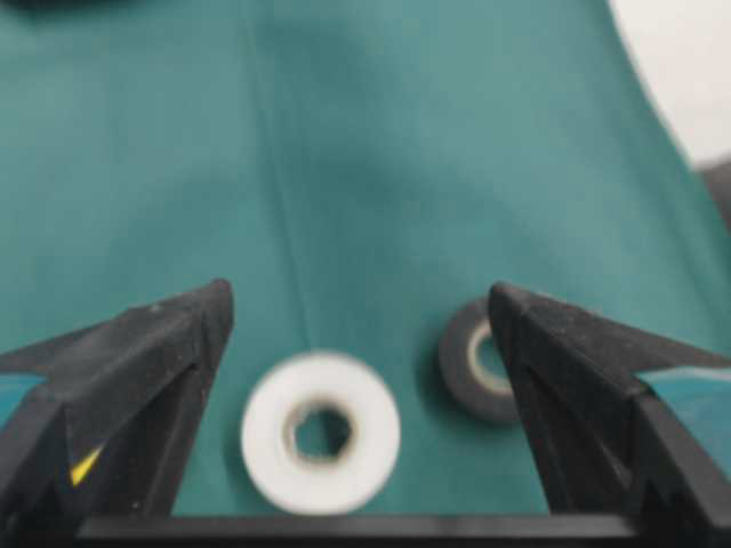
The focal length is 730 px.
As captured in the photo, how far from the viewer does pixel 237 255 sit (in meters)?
0.410

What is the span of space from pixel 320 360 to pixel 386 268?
6.8 cm

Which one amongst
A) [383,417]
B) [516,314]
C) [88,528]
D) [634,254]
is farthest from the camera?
[634,254]

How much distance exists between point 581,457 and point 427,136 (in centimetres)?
32.6

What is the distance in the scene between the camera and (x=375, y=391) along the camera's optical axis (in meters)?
0.363

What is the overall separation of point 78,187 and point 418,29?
23.2 centimetres

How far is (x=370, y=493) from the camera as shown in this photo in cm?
35.0

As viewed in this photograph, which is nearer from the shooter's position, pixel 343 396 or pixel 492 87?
pixel 343 396

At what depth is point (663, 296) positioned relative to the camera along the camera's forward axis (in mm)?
396

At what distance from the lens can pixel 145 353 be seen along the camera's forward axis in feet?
0.371

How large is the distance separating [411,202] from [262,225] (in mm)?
87

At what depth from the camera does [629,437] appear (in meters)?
0.099

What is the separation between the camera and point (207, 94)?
448mm

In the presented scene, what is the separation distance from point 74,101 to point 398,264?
22.6cm

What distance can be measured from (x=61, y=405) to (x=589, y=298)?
0.348m

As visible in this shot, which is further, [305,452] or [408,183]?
[408,183]

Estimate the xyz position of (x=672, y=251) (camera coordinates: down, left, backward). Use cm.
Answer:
(-0.9, -17.7, -40.5)

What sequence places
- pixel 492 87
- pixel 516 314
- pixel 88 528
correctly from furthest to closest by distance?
1. pixel 492 87
2. pixel 516 314
3. pixel 88 528

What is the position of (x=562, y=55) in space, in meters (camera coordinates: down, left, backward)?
(-0.133, -0.129, -0.454)

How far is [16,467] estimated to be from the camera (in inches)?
3.50

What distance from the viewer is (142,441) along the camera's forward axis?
132mm

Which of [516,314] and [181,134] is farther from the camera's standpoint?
[181,134]

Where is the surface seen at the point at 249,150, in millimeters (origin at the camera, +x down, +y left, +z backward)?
(-70, 63, -434)
